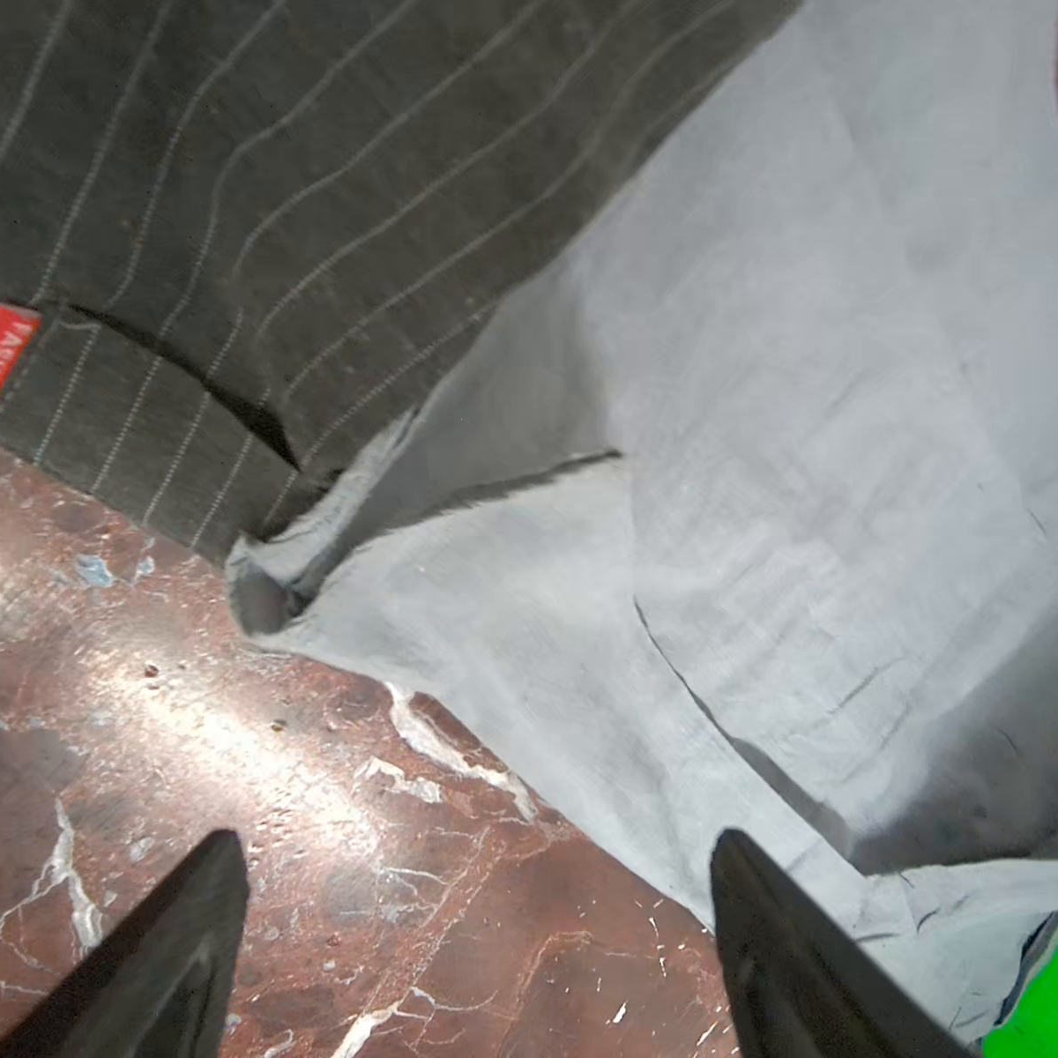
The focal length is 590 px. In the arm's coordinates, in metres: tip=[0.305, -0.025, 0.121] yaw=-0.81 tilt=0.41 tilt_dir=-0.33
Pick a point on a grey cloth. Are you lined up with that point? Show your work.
Grey cloth: pixel (267, 189)
Spot straight below the gripper: (373, 648)
Error right in the picture: about -0.019 m
Error up in the picture: about 0.101 m
Picture right, in the arm's axes = (cos(yaw), sin(yaw)) = (cos(-0.81), sin(-0.81)) = (0.689, -0.724)
Picture up, in the arm's axes = (-sin(yaw), cos(yaw)) = (0.724, 0.689)
Move = error right * picture right + error up * picture up = -0.019 * (0.689, -0.724) + 0.101 * (0.724, 0.689) = (0.060, 0.083) m
New position = tip + move = (0.305, -0.025) + (0.060, 0.083) = (0.365, 0.058) m
Distance to move = sqrt(0.060^2 + 0.083^2) = 0.102 m
Lined up (within 0.02 m)? 0.102 >= 0.02, so no
